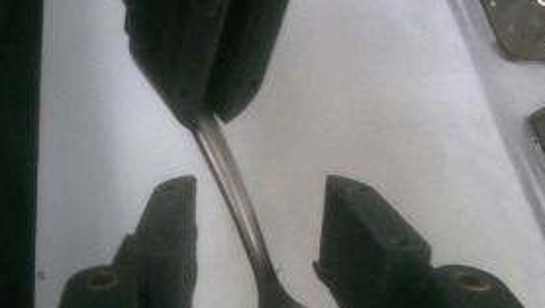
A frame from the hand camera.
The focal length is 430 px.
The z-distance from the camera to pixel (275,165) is 19.4 cm.
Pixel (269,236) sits 17.8 cm from the camera.
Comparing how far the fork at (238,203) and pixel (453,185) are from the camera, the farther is pixel (453,185).
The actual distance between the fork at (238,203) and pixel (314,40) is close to 15.5 cm.
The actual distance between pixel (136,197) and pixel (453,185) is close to 15.7 cm.
